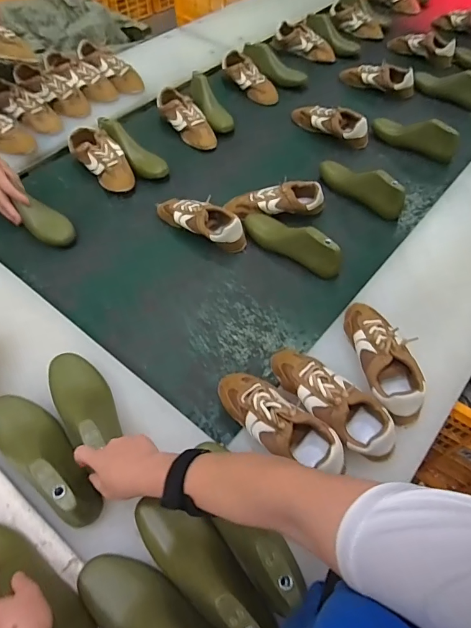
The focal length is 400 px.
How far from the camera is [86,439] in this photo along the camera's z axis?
1.734 feet

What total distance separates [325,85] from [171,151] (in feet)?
2.188

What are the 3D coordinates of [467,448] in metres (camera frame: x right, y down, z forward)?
(0.502, 0.291, 0.838)

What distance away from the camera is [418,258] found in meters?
0.769

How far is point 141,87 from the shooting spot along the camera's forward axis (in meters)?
1.226

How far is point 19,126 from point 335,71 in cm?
100.9

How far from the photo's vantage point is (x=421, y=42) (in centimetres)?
141.8

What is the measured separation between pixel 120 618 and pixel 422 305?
0.642 meters

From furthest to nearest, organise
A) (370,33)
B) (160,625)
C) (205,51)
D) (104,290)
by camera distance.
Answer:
(370,33)
(205,51)
(104,290)
(160,625)

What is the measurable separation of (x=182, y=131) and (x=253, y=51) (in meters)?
0.401

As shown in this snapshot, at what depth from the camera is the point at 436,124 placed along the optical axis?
3.452ft

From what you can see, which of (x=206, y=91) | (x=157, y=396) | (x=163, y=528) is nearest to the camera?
(x=163, y=528)

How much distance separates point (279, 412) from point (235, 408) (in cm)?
7.7

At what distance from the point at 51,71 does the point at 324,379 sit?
1.127 meters

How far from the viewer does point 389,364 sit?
621 mm

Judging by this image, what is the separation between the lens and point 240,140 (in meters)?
1.164

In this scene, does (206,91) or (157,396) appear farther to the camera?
(206,91)

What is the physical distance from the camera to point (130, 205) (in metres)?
0.985

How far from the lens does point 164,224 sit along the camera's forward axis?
943 millimetres

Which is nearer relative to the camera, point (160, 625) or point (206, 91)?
point (160, 625)

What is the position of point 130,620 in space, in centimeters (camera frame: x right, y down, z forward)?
(-11.8, 34.4, 43.7)

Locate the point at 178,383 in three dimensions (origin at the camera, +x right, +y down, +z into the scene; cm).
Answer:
(-10.3, 12.6, 72.1)

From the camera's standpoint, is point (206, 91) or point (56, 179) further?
point (206, 91)
